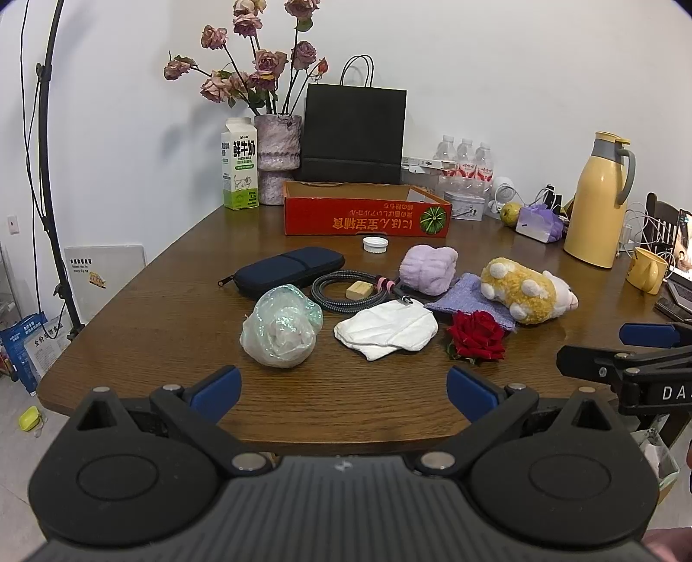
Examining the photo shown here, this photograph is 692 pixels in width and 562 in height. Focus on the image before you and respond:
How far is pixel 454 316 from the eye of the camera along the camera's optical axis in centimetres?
30.2

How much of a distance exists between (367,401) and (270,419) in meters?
0.07

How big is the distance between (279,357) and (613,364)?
8.56 inches

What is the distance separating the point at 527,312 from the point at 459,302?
0.285 feet

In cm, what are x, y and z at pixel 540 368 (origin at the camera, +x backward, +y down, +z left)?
(-26.7, 7.8, -19.2)

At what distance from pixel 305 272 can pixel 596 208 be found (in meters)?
0.64

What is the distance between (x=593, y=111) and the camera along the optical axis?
30.42 inches

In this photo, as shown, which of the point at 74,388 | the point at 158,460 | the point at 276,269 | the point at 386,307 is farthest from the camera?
the point at 276,269

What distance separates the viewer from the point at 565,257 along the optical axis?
1.993ft

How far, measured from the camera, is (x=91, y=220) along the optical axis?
892 millimetres

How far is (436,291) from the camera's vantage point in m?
0.37

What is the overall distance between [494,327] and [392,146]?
0.62 m

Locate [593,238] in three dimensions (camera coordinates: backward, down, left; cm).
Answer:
(-56.1, -11.2, -55.7)

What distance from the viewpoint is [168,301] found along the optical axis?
344mm

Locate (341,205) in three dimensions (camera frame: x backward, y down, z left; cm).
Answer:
(-56.3, -14.9, 0.7)

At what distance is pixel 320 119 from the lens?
2.378 ft

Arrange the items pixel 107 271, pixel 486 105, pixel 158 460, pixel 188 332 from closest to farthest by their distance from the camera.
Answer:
pixel 158 460 → pixel 188 332 → pixel 486 105 → pixel 107 271

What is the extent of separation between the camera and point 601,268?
571 millimetres

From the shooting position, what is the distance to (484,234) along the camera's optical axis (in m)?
0.69

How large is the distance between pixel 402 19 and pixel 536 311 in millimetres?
880

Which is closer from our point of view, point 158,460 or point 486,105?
point 158,460

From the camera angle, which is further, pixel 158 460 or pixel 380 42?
pixel 380 42

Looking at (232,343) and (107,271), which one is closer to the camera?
(232,343)
